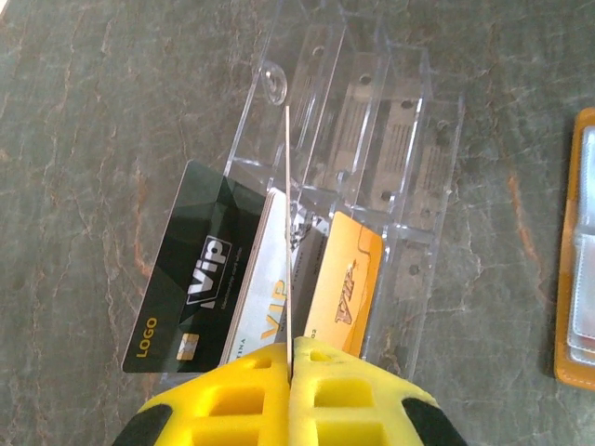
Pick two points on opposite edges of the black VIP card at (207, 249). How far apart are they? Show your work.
Physical span ≈ 8.5 cm
Opposite edges: (168, 370), (230, 179)
Span in the image = √((230 − 168)² + (370 − 179)²) = 201 px
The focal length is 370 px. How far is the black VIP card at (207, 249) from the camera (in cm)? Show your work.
Distance = focal length × physical span ÷ span in the image = 370 × 8.5 ÷ 201 = 15.6 cm
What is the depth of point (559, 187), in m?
0.22
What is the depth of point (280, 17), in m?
0.30
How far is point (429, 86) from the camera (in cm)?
25.3
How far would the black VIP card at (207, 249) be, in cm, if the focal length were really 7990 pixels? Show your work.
Distance = focal length × physical span ÷ span in the image = 7990 × 8.5 ÷ 201 = 337.9 cm
